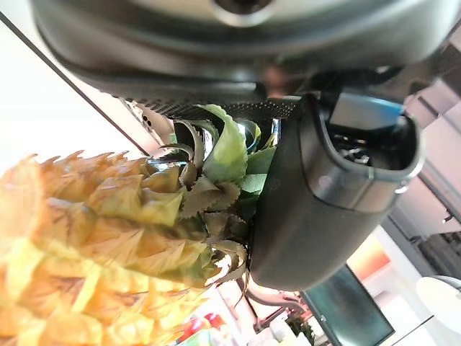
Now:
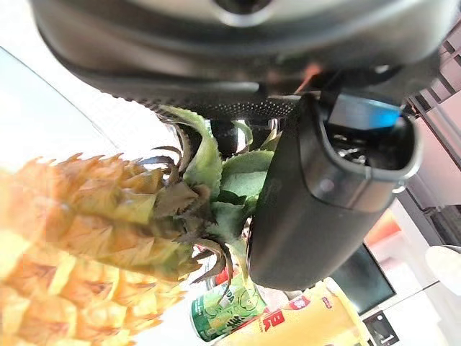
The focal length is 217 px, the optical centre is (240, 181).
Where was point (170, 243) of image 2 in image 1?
moved
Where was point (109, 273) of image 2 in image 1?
moved
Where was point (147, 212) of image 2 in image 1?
moved
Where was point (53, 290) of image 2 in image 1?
moved
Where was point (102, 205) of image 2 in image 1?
moved
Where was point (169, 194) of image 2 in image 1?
moved
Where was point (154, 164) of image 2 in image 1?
moved
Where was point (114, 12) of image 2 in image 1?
on the gripper
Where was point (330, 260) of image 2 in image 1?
on the gripper
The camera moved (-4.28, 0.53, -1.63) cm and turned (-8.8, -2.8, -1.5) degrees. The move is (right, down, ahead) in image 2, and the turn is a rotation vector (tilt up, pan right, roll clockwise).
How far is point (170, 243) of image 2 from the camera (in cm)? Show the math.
Same point in image 1: it moved, so can't triangulate
Depth by eye ~ 8.9 cm
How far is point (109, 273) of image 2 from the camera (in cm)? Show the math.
Same point in image 1: it moved, so can't triangulate
Depth by eye ~ 8.3 cm
